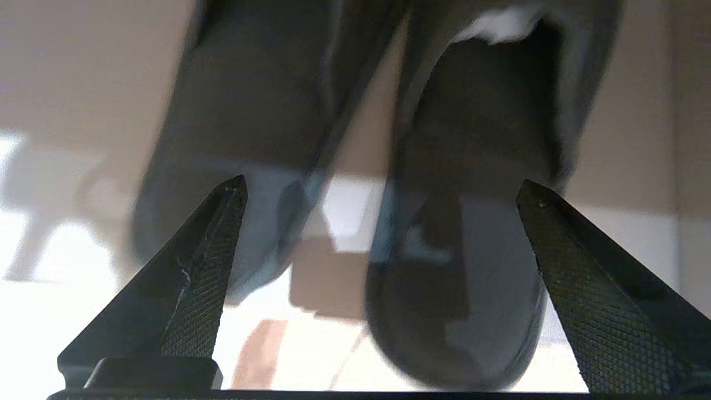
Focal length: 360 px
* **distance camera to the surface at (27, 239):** 6 inches
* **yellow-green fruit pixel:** Not found
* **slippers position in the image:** (433, 185)
